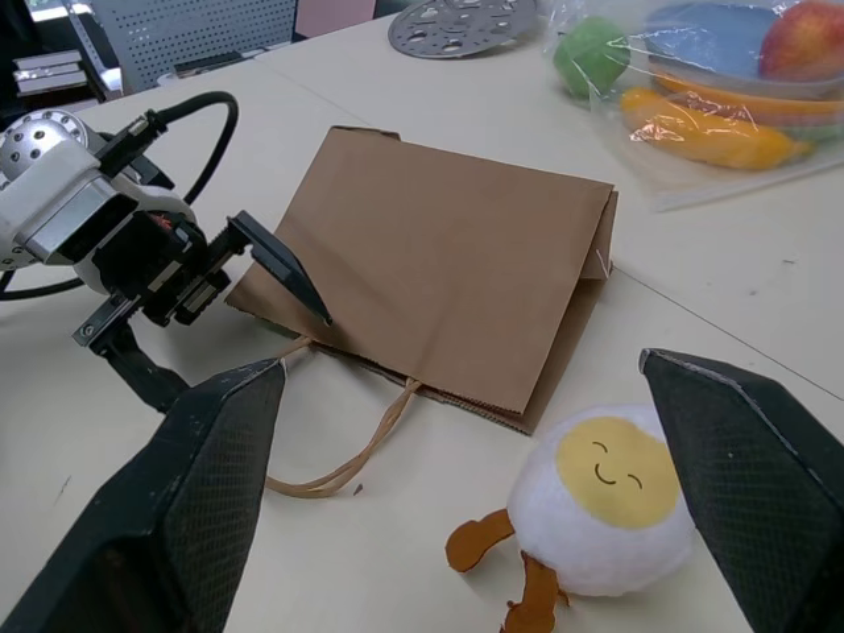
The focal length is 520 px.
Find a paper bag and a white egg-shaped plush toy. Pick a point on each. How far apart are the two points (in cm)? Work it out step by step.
Paper bag: at (458, 269), depth ~ 30.2 cm
White egg-shaped plush toy: at (596, 514), depth ~ 18.7 cm
Gap across the image ~ 10.7 cm
Depth gap = 30.2 - 18.7 = 11.5 cm
Distance = sqrt(gap across the image**2 + depth gap**2) = sqrt(10.7**2 + 11.5**2) = 15.7 cm
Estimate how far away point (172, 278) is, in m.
0.27
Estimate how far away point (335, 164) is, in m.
0.34
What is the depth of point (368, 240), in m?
0.32
